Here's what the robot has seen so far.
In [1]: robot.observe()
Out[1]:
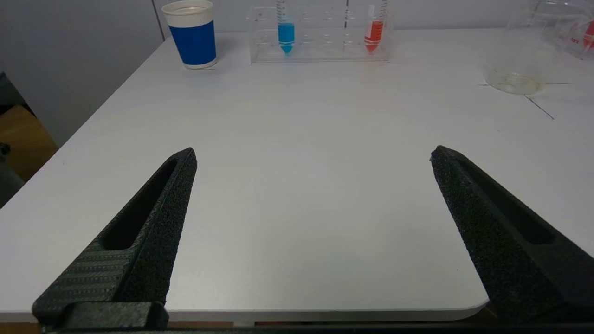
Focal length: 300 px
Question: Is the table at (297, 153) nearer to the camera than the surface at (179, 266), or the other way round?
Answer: The surface at (179, 266).

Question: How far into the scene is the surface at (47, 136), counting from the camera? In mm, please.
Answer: 1639 millimeters.

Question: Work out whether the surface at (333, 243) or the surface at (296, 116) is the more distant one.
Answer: The surface at (296, 116).

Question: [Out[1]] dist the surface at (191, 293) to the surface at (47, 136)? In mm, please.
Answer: 1940 millimeters.

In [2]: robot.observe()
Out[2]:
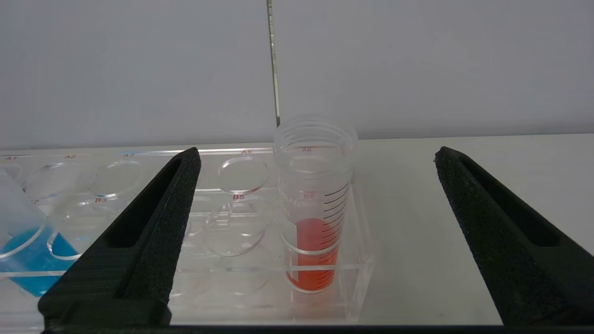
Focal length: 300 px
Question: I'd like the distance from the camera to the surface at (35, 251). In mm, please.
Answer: 155 millimeters.

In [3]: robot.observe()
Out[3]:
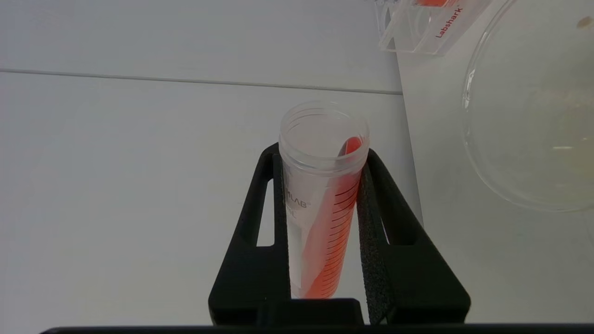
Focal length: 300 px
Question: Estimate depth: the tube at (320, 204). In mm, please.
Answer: 116 millimeters.

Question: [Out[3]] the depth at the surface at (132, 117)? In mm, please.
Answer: 388 millimeters.

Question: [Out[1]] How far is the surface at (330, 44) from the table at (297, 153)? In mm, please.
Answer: 277 millimeters.

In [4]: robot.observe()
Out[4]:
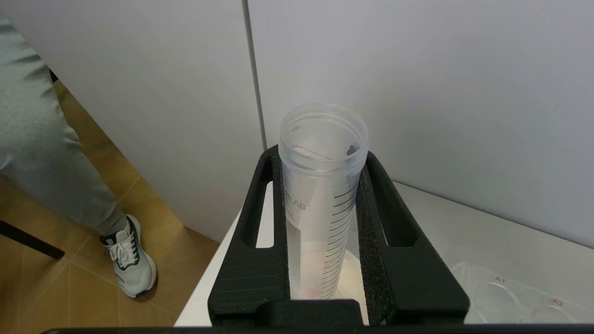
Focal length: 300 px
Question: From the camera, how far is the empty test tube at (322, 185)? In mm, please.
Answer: 108 millimeters.

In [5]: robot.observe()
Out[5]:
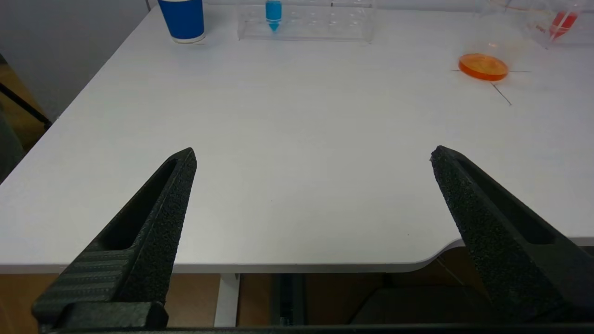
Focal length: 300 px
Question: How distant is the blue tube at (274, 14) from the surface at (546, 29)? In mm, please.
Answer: 517 millimeters.

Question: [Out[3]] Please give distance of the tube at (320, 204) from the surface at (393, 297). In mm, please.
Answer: 54 millimeters.

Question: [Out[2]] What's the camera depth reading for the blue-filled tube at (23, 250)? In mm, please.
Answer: 149 millimeters.

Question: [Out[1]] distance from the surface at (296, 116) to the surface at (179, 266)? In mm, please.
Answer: 231 millimeters.

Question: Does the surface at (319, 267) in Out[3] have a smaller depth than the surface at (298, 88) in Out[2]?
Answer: Yes.

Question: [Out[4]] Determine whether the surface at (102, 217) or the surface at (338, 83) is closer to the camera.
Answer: The surface at (338, 83).

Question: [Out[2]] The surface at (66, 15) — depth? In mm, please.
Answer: 231 millimeters.

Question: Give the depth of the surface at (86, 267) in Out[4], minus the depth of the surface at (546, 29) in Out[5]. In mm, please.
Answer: 503 millimeters.

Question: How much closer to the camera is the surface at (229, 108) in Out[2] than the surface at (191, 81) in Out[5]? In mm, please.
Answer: 139 millimeters.

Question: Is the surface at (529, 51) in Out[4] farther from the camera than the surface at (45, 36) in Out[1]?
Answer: No.

